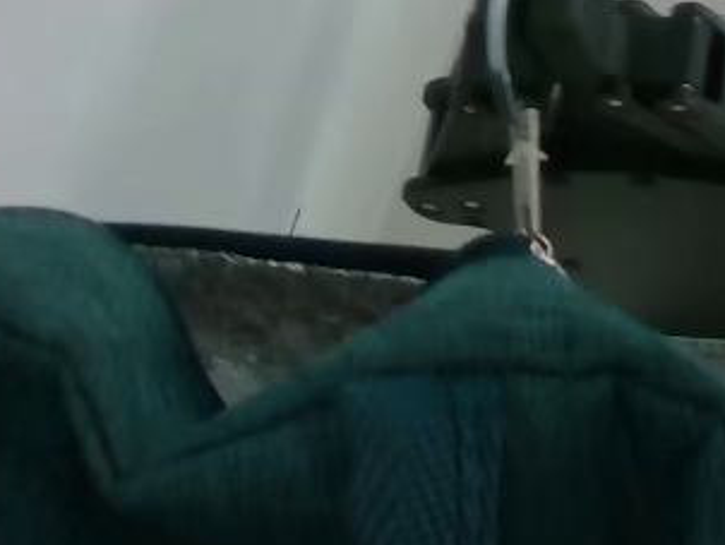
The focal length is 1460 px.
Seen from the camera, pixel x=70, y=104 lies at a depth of 74.3 centimetres.
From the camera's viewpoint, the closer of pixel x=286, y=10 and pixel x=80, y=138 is pixel x=80, y=138.
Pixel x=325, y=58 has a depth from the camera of 103.9 centimetres.
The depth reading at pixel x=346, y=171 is 118.8 centimetres.
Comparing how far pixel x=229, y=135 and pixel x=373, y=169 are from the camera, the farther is pixel x=373, y=169.
